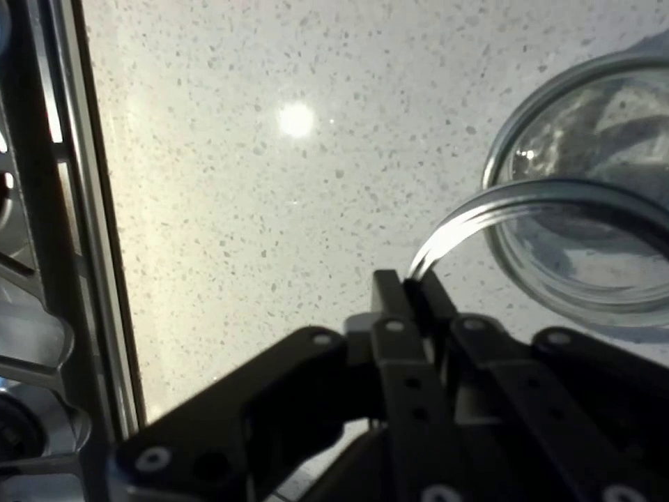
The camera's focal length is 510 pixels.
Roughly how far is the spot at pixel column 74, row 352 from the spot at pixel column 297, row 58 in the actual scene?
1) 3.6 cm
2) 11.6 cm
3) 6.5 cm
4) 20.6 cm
4
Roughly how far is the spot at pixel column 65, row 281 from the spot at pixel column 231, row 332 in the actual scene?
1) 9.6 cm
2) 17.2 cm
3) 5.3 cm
1
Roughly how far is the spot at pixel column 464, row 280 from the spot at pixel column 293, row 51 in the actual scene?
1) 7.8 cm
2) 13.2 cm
2
